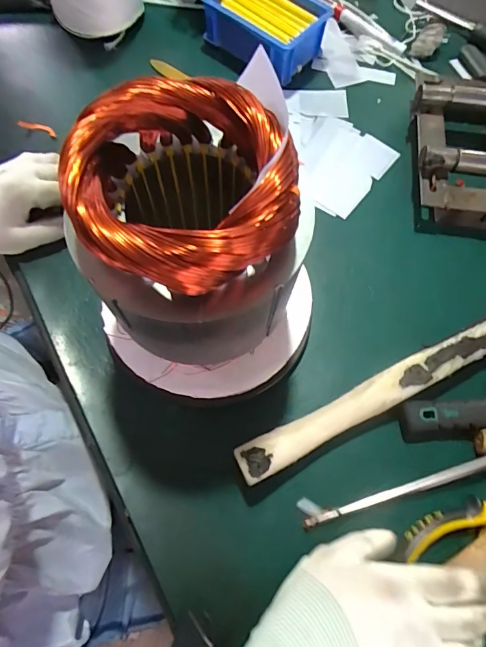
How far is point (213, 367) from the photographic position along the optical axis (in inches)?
14.25

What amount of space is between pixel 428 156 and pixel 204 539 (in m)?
0.428

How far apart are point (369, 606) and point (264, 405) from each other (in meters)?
0.162

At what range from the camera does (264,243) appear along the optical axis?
0.683ft

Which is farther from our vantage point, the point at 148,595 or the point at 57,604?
the point at 148,595

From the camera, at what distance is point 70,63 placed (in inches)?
20.33

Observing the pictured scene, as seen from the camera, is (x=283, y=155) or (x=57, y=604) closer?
(x=283, y=155)

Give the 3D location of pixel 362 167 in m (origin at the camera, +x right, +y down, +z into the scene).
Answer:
(0.140, -0.183, 0.469)

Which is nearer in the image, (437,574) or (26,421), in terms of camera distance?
(437,574)

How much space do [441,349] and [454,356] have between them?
0.013 meters

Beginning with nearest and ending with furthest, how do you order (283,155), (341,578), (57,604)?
(283,155), (341,578), (57,604)

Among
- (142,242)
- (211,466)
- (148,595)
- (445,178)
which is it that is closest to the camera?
(142,242)

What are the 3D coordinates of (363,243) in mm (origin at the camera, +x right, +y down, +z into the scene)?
(133, -88, 443)

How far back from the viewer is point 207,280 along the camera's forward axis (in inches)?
8.29

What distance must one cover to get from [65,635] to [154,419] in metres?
0.222

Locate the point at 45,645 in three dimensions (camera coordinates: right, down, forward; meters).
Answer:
(-0.177, 0.290, 0.358)

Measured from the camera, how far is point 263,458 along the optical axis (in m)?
0.314

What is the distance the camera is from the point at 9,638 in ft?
1.134

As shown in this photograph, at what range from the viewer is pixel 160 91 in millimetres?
229

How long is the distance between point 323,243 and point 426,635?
13.33 inches

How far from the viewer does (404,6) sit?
563mm

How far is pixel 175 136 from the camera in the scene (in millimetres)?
259

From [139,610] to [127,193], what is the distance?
49.3 centimetres
